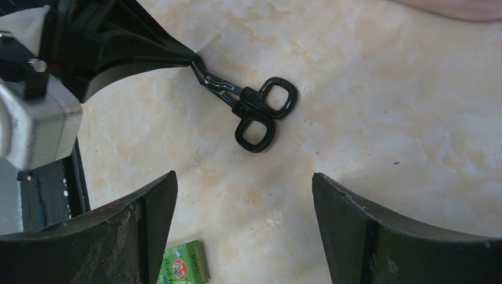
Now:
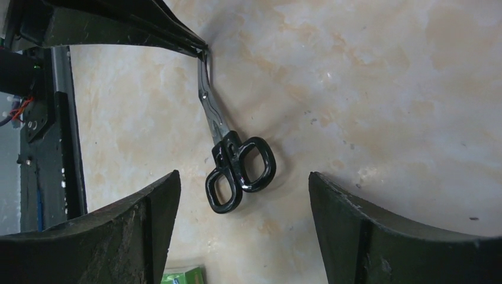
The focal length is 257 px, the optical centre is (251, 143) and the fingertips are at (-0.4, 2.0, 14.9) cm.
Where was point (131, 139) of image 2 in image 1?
[129, 143]
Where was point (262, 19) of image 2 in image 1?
[236, 33]
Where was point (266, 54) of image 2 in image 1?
[241, 61]
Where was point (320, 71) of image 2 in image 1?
[283, 69]
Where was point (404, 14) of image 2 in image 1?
[339, 23]
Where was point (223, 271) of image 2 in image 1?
[218, 240]
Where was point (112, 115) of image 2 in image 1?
[111, 125]
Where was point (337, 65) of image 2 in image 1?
[295, 64]
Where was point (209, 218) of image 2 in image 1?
[203, 198]
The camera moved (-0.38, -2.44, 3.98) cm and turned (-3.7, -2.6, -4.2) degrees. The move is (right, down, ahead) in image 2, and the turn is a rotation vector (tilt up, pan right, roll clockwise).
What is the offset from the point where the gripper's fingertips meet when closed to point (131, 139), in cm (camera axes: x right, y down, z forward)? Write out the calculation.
In image 1: (129, 143)
Lens distortion: small
With the camera's turn undone = (129, 143) rotated by (3.7, 2.6, 4.2) degrees = (144, 118)
Shift in y = 118 - 139 = -21 px
Pixels from centre = 118 - 143 = -25 px
Depth = (focal length * move down - pixels from centre * move ahead) / shift = (257 * (-2.44) - (-25) * 3.98) / (-21) = (-627.08 - (-99.5)) / (-21) = -527.58 / (-21) = 25.1 cm
Right of the camera = (x - centre x) * depth / focal length = (131 - 251) * 25.1 / 257 = -11.7 cm
Down from the camera = (y - centre y) * depth / focal length = (139 - 143) * 25.1 / 257 = -0.4 cm
From the fingertips = (right, down, depth) - fingertips = (-11.7, -0.4, 25.1) - (-0.4, 2.0, 14.9) = (-11.3, -2.4, 10.2) cm
Between the fingers? no
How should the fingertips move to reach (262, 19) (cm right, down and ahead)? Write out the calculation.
In image 1: (236, 33)
Lens distortion: small
With the camera's turn undone = (236, 33) rotated by (3.7, 2.6, 4.2) degrees = (256, 12)
Shift in y = 12 - 19 = -7 px, too small to triangulate
Depth by eye ≈ 19.1 cm
Right of the camera = (x - centre x) * depth / focal length = (262 - 251) * 19.1 / 257 = 0.8 cm
Down from the camera = (y - centre y) * depth / focal length = (19 - 143) * 19.1 / 257 = -9.2 cm
From the fingertips = (right, down, depth) - fingertips = (0.8, -9.2, 19.1) - (-0.4, 2.0, 14.9) = (1.2, -11.2, 4.2) cm
Between the fingers? no
